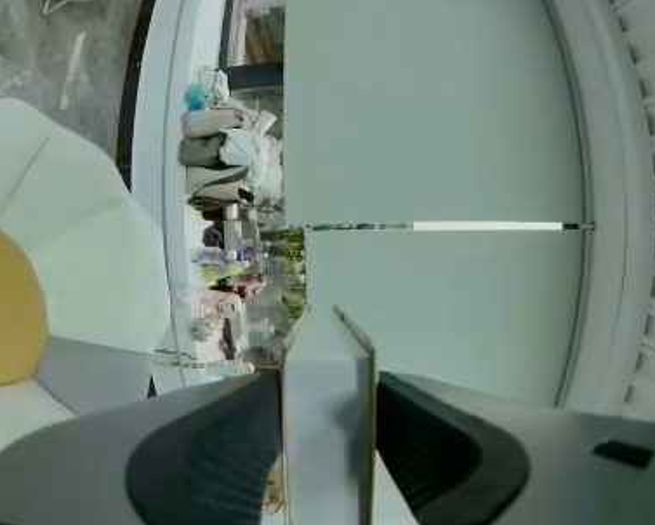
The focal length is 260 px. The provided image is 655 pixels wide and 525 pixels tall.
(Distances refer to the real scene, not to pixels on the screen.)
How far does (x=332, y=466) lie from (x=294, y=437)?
0.022 meters

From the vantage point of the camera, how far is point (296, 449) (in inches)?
3.90

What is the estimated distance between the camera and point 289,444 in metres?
0.099

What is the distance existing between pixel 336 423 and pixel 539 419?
73 mm

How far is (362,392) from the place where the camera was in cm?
9.9

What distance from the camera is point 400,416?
0.090 m

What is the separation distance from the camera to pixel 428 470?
7.4 centimetres

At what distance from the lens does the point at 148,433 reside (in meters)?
0.053

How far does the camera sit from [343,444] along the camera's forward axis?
0.324ft

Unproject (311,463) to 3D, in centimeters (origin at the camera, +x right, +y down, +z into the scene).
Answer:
(-0.7, 8.7, 9.9)

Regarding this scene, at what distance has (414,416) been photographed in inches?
3.20

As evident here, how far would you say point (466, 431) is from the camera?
0.194ft

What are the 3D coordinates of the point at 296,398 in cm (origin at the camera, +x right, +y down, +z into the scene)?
(-1.2, 5.5, 9.9)

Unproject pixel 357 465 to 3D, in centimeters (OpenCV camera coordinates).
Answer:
(1.3, 8.8, 9.9)
